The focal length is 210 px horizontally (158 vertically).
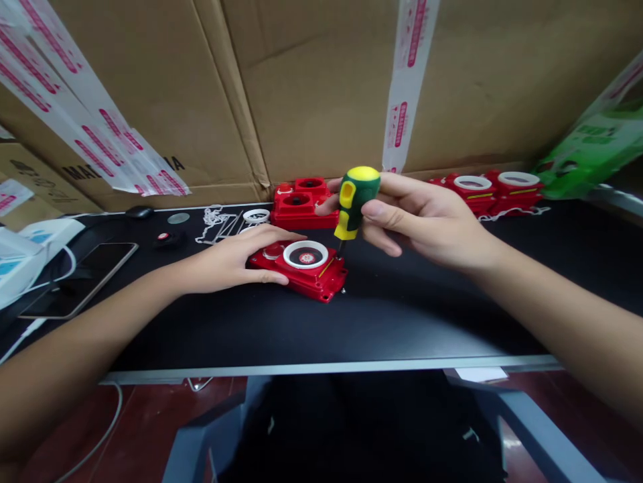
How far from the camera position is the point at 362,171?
152 millimetres

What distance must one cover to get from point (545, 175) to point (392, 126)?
0.321 metres

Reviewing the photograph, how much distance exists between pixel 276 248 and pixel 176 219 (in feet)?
0.959

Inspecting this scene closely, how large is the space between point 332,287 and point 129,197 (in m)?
0.495

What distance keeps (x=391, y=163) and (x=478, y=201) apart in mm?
174

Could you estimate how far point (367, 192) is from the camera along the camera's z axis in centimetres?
15.5

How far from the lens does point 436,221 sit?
170 mm

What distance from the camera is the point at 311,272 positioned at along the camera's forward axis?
234mm

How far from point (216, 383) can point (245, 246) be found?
3.313 ft

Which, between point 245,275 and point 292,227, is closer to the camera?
point 245,275

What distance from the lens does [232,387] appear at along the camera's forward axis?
0.806 meters

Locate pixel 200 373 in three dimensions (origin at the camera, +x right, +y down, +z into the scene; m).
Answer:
(-0.129, 0.184, 0.208)

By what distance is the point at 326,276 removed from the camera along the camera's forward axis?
0.842ft

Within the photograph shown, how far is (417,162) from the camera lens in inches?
16.93

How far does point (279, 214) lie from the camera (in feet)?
1.159

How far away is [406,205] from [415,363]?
22.2cm

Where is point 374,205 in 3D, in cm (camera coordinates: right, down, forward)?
(3.9, -3.7, 16.6)

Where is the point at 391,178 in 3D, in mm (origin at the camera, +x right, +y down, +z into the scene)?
(55, -68, 176)

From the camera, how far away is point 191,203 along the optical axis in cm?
44.5
